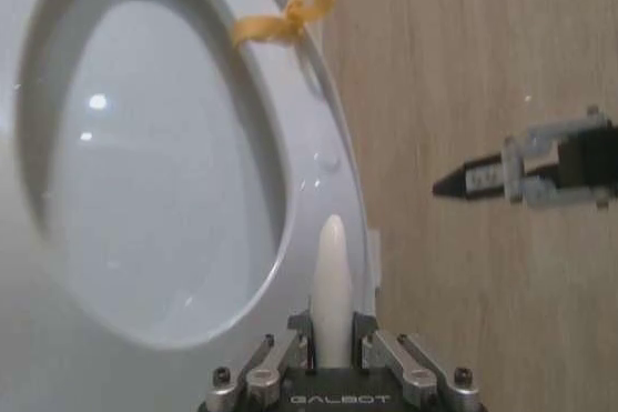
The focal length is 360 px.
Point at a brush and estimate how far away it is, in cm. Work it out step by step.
Pixel: (332, 277)
Opposite edges: (312, 292), (352, 291)
Size in the image = √((352 − 312)² + (292 − 291)²) = 40 px
Physical size ≈ 2.1 cm
Depth = focal length × physical size ÷ size in the image = 360 × 2.1 ÷ 40 = 18.9 cm
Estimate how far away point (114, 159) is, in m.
0.30
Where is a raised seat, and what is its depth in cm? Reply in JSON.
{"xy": [92, 364], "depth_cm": 21.7}
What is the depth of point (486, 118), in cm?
56.6
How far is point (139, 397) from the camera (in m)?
0.23
